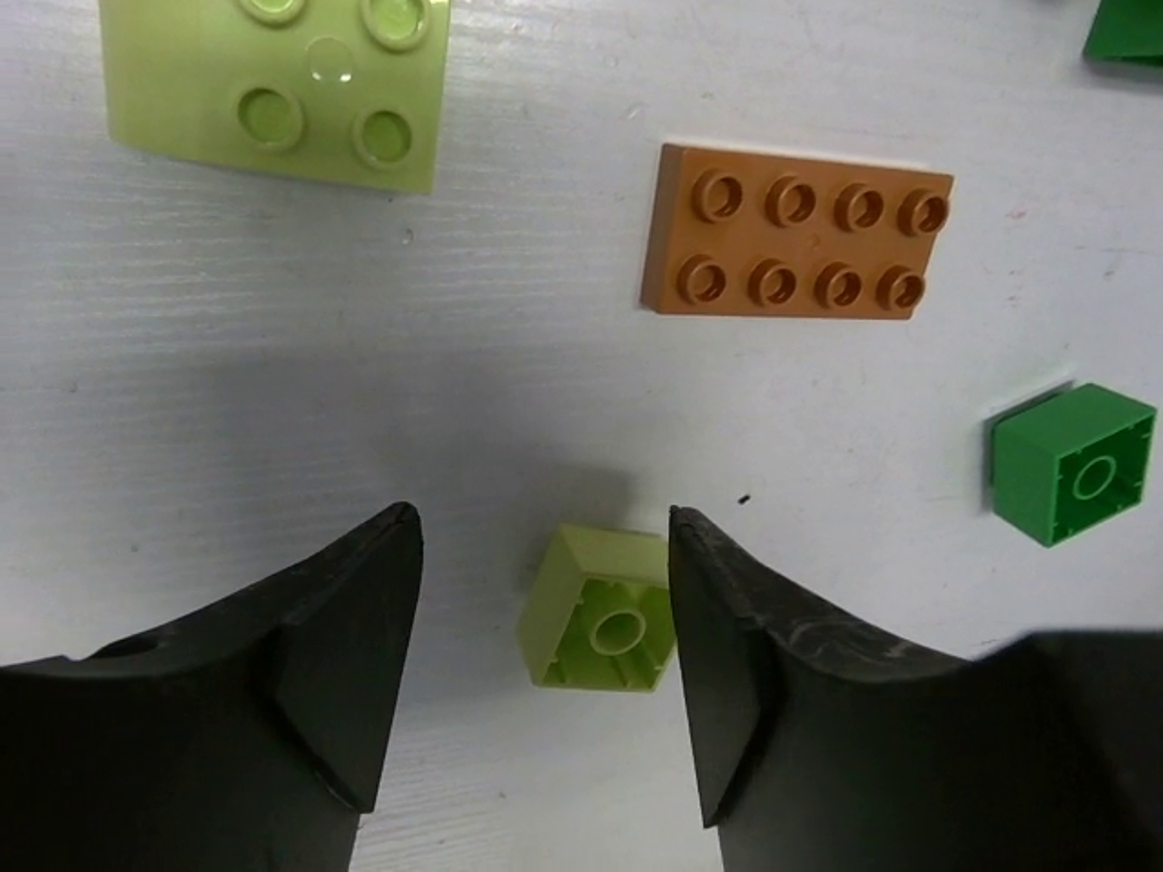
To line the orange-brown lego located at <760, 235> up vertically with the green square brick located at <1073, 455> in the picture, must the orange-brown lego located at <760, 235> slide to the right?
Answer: yes
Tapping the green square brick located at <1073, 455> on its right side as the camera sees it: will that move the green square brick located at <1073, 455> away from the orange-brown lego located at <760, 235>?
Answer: no
